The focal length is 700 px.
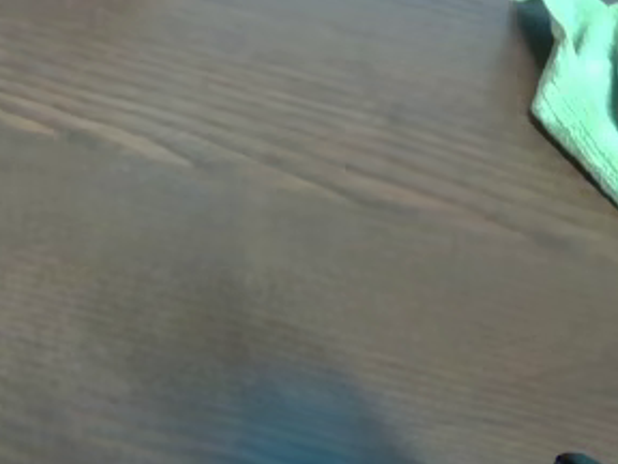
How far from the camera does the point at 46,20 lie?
363 millimetres

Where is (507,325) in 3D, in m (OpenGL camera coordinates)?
(0.081, -0.039, -0.301)

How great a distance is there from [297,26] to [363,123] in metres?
0.088

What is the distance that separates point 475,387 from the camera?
27.6 centimetres

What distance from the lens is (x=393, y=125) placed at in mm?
374

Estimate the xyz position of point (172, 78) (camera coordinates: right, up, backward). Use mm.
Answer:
(-71, 79, -356)

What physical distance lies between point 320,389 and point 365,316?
0.134ft

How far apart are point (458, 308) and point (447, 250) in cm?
3.2

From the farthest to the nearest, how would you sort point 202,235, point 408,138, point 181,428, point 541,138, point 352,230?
point 541,138 → point 408,138 → point 352,230 → point 202,235 → point 181,428

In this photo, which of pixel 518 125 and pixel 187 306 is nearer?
pixel 187 306

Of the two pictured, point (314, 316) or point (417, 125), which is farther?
point (417, 125)

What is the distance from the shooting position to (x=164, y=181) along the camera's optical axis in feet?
1.003

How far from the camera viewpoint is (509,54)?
453mm

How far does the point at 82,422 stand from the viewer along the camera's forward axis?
223 millimetres

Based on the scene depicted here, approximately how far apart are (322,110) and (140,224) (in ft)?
0.419

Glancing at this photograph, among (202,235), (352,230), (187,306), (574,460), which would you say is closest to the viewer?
(574,460)

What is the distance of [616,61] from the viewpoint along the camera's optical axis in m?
0.409

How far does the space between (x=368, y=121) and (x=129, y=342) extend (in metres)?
0.184

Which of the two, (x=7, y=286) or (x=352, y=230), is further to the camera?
(x=352, y=230)

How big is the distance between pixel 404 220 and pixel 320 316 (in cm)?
7.4

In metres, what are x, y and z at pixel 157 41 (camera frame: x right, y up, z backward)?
(-0.083, 0.104, -0.374)

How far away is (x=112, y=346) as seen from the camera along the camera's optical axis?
0.800ft

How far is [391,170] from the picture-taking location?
0.349 meters
